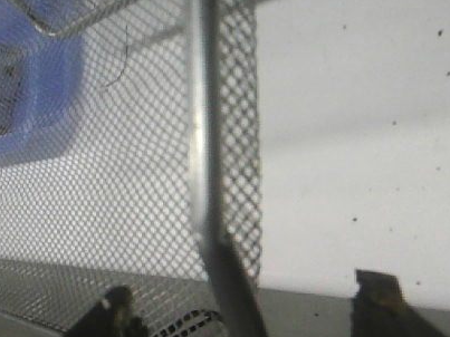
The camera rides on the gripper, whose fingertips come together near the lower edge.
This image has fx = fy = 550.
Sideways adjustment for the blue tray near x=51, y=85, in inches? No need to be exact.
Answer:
Left: 5in
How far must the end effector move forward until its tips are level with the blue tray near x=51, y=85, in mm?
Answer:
285mm
